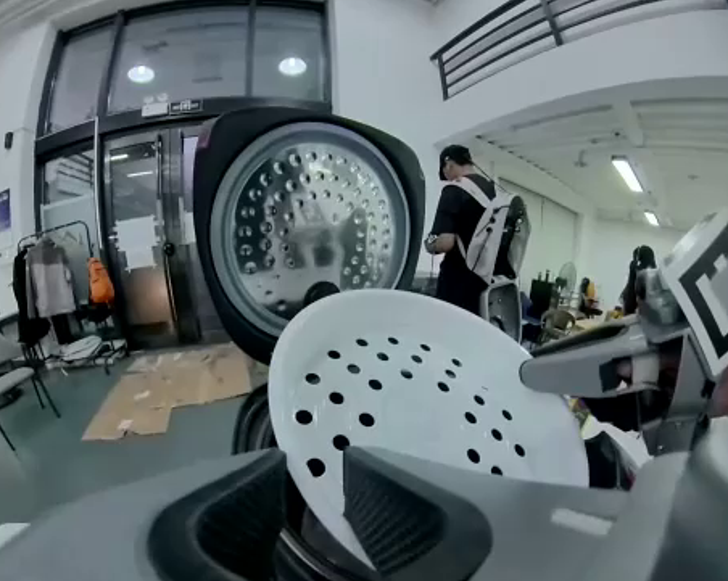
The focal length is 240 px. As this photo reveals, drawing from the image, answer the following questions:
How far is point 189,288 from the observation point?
2.179 metres

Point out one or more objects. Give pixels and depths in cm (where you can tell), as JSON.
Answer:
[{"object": "tray", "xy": [429, 391]}, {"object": "lid", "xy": [311, 229], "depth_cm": 24.6}]

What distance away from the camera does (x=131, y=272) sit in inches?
73.68

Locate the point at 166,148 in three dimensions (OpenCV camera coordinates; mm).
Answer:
(-1897, -1567, 1852)

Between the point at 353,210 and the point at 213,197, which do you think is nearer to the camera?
the point at 213,197

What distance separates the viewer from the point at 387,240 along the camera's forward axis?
0.304 metres

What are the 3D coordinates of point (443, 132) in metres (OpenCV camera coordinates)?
(0.969, -1.828, 2.666)

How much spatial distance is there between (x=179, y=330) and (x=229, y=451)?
184.9cm

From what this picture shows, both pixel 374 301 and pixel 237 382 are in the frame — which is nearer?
pixel 374 301

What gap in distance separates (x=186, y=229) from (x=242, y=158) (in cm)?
260.5

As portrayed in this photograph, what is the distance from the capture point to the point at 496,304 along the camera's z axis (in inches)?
52.01

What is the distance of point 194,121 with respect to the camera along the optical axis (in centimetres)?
192.2

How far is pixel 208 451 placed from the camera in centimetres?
95.6

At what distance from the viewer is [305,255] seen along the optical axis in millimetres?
248

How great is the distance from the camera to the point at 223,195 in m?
0.180

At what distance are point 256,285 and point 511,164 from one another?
4461 millimetres

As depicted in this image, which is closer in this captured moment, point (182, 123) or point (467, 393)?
point (467, 393)

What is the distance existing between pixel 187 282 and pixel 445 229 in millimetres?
2440
